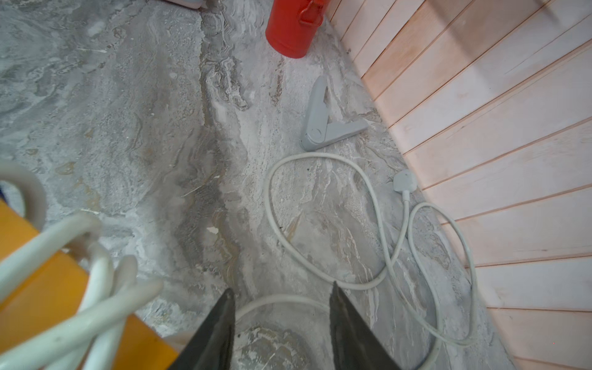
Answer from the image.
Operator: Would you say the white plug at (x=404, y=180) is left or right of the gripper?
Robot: With respect to the fingers, the white plug at (x=404, y=180) is located on the right.
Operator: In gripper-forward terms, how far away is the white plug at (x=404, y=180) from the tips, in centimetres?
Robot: Along where the gripper points, the separation between its tips and the white plug at (x=404, y=180) is 25.2 centimetres.
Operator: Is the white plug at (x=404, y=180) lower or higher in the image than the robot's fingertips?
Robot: In the image, the white plug at (x=404, y=180) appears higher than the robot's fingertips.
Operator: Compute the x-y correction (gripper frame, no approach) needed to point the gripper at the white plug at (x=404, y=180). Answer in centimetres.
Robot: The in-plane displacement from the gripper axis to the white plug at (x=404, y=180) amounts to 20.0 centimetres right and 6.5 centimetres down.
